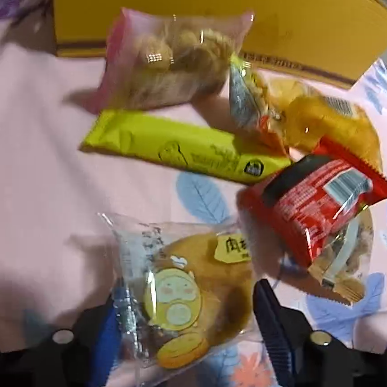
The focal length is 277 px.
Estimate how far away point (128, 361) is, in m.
0.123
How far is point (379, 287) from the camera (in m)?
0.178
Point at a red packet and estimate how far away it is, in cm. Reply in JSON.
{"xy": [314, 202], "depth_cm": 13.6}
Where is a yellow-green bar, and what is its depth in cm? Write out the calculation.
Location: (183, 147)
Opposite edges: (182, 170), (192, 123)
Size in pixels = √((192 - 182)² + (170 - 123)²) = 48 px
True size ≈ 3.0 cm
Distance = focal length × true size / size in pixels = 277 × 3.0 / 48 = 17.3 cm
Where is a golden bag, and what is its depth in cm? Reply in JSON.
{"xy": [332, 117], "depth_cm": 18.2}
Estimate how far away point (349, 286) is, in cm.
13.8
